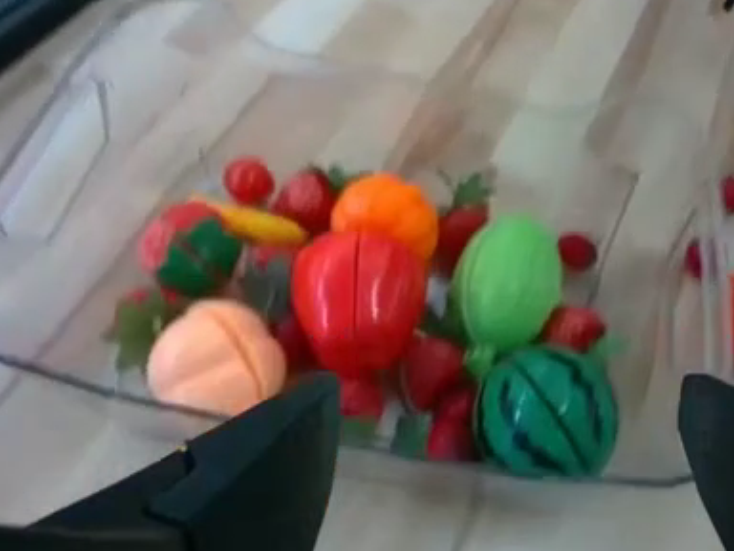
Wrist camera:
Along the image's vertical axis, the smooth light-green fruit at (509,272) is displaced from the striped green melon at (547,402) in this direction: up.
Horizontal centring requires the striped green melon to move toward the left.
